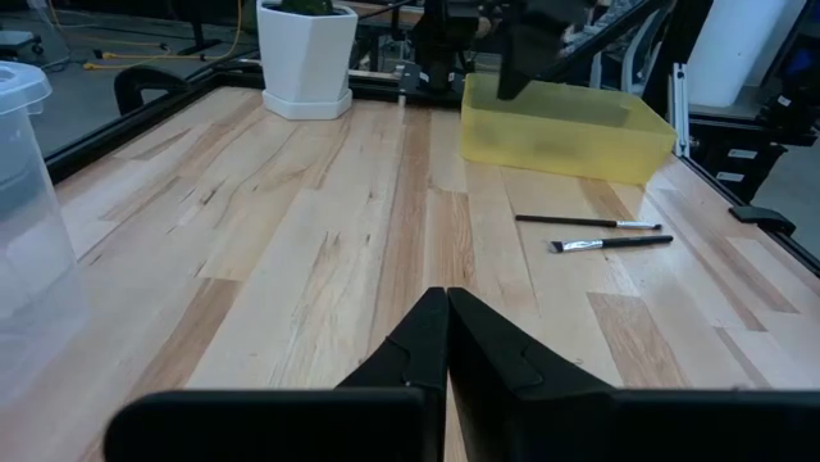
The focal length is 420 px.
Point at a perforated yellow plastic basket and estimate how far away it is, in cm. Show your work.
Position in the image: (570, 130)
Edges: (462, 115), (673, 144)
Span in pixels = √((673 − 462)² + (144 − 115)²) = 213 px
True span ≈ 24.3 cm
Depth = focal length × true span / span in pixels = 420 × 24.3 / 213 = 47.9 cm
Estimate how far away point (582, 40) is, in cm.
64.7
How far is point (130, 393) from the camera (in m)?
0.23
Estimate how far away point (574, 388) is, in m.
0.06
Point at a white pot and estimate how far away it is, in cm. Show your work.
Position in the image: (305, 42)
Edges: (262, 58), (348, 64)
Span in pixels = √((348 − 262)² + (64 − 58)²) = 86 px
True span ≈ 11.7 cm
Depth = focal length × true span / span in pixels = 420 × 11.7 / 86 = 57.1 cm
